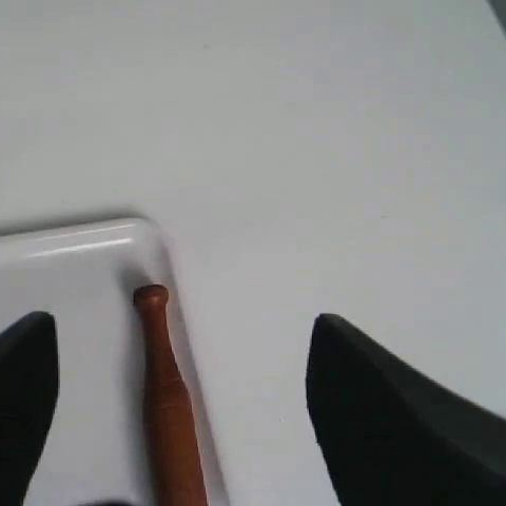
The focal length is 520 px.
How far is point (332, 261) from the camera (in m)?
0.420
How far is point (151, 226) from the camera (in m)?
0.387
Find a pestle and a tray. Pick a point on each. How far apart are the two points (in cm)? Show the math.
Pestle: at (166, 401), depth ≈ 32.1 cm
Tray: at (0, 274), depth ≈ 35.2 cm
Difference across the image ≈ 13.5 cm
Depth difference = 35.2 - 32.1 = 3.1 cm
Distance = sqrt(difference across the image^2 + depth difference^2) = sqrt(13.5^2 + 3.1^2) = 13.9 cm
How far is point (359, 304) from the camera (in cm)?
41.5
